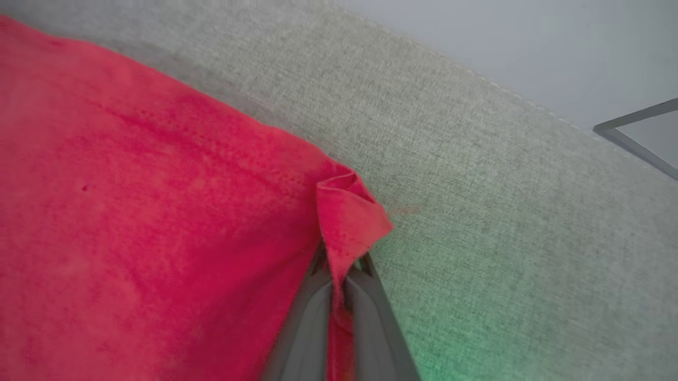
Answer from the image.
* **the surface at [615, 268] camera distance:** 12.9cm.
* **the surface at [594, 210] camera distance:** 13.3cm.
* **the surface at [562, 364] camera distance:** 11.7cm.
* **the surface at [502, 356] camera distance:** 11.6cm.
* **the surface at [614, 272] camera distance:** 12.8cm.
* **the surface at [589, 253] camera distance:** 12.9cm.
